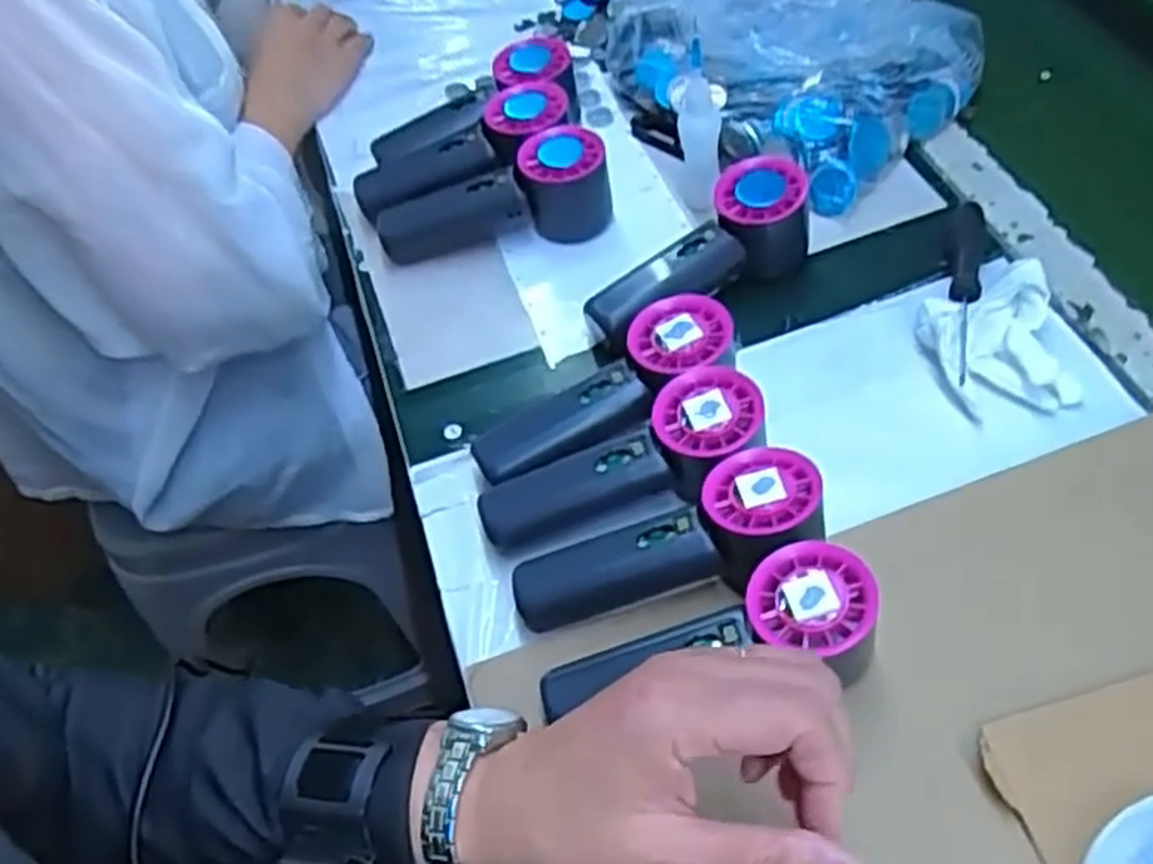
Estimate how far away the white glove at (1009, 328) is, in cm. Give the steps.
Edges: (1005, 264), (1054, 413)
Actual size ≈ 9.0 cm
Size in the image = sqrt((1054 - 1005)^2 + (413 - 264)^2) = 157 px
Focal length ≈ 900 px
Depth = focal length * actual size / size in the image = 900 * 9.0 / 157 = 51.6 cm
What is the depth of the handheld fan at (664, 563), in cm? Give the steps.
Edges: (529, 629), (823, 480)
Actual size ≈ 16.4 cm
Size in the image = sqrt((823 - 529)^2 + (629 - 480)^2) = 330 px
Depth = focal length * actual size / size in the image = 900 * 16.4 / 330 = 44.7 cm
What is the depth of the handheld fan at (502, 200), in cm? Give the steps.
Edges: (376, 226), (612, 196)
Actual size ≈ 15.9 cm
Size in the image = sqrt((612 - 376)^2 + (226 - 196)^2) = 238 px
Depth = focal length * actual size / size in the image = 900 * 15.9 / 238 = 60.1 cm
